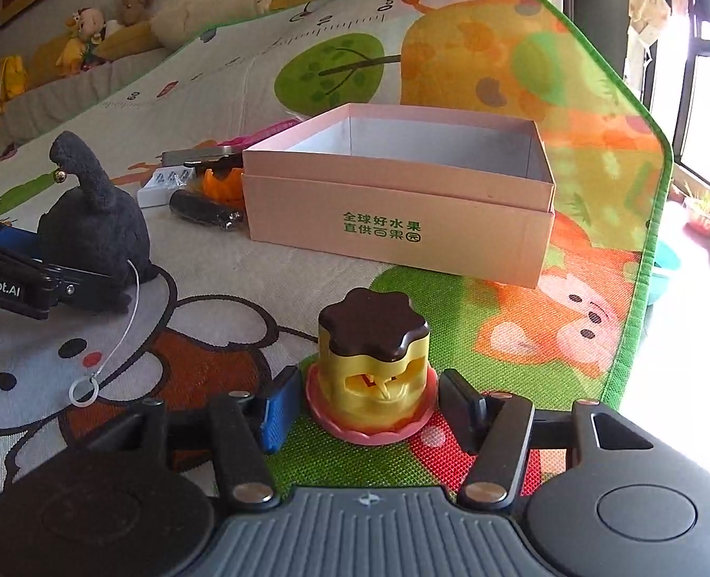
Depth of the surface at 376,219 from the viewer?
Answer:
9.3 inches
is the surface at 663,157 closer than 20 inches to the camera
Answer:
Yes
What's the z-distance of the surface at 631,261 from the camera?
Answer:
10.3 inches
